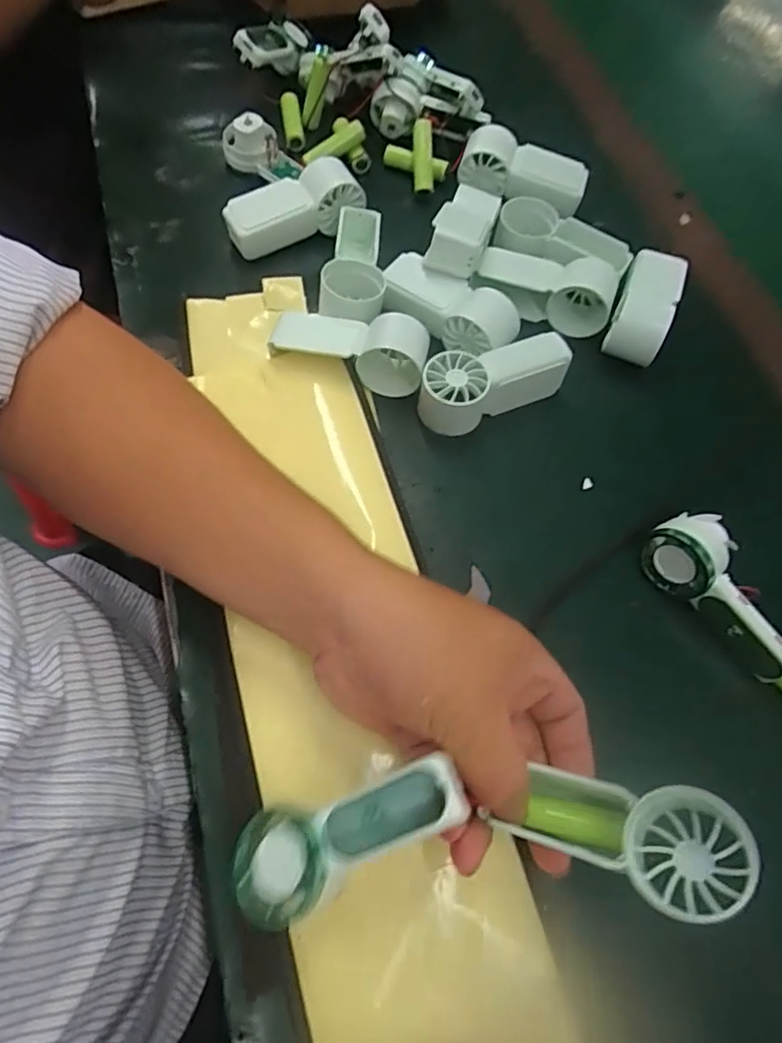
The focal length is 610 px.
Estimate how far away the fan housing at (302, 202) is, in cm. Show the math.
Edge pixels: (231, 241), (359, 183)
Real span ~ 9.6 cm
Span in pixels = sqrt((359 - 231)**2 + (241 - 183)**2) = 141 px
Distance = focal length * real span / span in pixels = 610 * 9.6 / 141 = 41.5 cm
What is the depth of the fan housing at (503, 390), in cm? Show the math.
Edge pixels: (418, 394), (569, 366)
Real span ~ 9.3 cm
Span in pixels = sqrt((569 - 418)**2 + (394 - 366)**2) = 154 px
Distance = focal length * real span / span in pixels = 610 * 9.3 / 154 = 36.8 cm
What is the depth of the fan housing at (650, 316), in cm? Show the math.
Edge pixels: (667, 254), (626, 362)
Real span ~ 7.7 cm
Span in pixels = sqrt((667 - 626)**2 + (362 - 254)**2) = 116 px
Distance = focal length * real span / span in pixels = 610 * 7.7 / 116 = 40.5 cm
